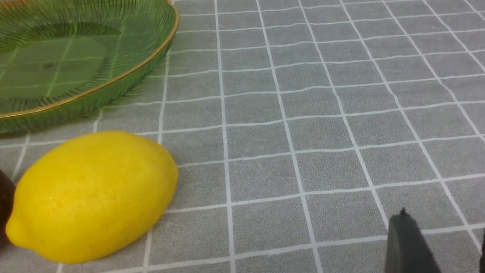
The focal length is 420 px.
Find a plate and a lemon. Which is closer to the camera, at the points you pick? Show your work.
Plate: pixel (79, 26), depth ~ 43.9 cm
Lemon: pixel (94, 193), depth ~ 21.2 cm
Comparison: 21.2 < 43.9
Answer: lemon
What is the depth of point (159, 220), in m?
0.26
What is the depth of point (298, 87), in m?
0.37
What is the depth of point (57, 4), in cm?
44.2
